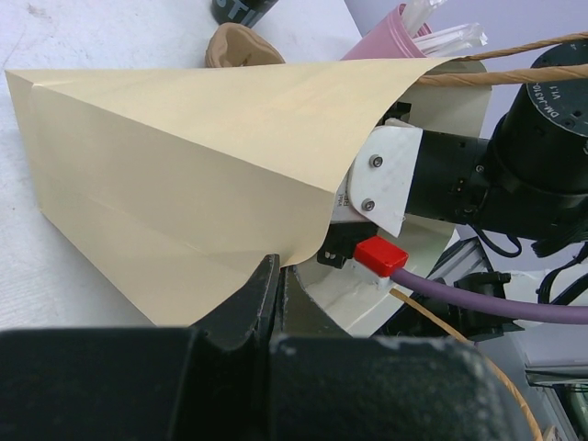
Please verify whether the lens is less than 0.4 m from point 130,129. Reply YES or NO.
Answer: YES
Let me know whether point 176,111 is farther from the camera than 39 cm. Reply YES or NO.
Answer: NO
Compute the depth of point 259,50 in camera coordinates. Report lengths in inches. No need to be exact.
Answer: 18 in
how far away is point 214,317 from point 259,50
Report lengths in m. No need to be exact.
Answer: 0.45 m
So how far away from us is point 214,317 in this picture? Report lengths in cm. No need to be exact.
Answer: 9 cm
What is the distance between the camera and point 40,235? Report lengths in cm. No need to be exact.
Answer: 30 cm
